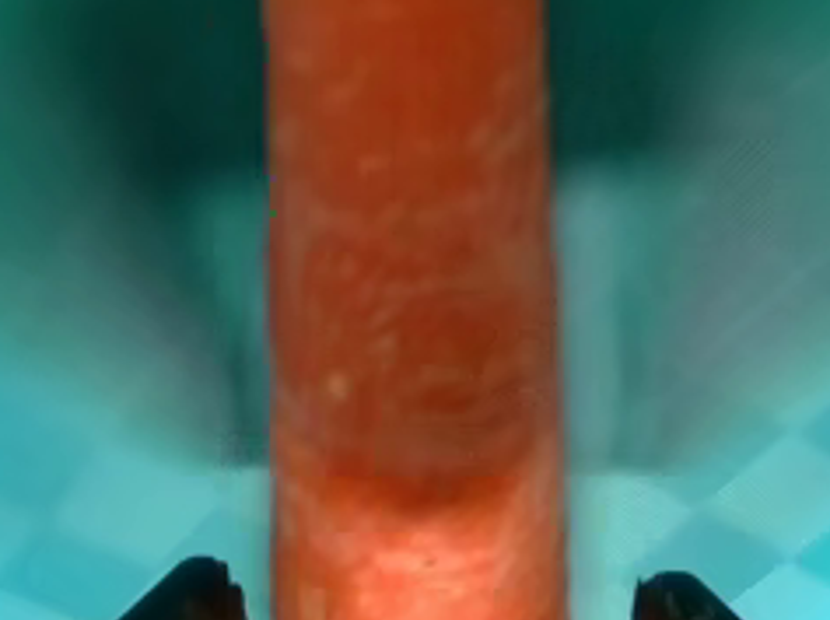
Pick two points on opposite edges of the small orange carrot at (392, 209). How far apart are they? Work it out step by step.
True span ≈ 1.9 cm
Edge pixels: (275, 210), (552, 209)
Span in the image = sqrt((552 - 275)^2 + (210 - 209)^2) = 277 px
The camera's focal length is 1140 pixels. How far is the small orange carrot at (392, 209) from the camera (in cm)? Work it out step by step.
Depth = focal length * true span / span in the image = 1140 * 1.9 / 277 = 7.8 cm
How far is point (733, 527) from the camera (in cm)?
11.0
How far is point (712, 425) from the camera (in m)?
0.103
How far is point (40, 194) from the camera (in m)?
0.089
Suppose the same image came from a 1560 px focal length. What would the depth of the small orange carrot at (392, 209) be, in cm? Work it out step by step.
Depth = focal length * true span / span in the image = 1560 * 1.9 / 277 = 10.7 cm
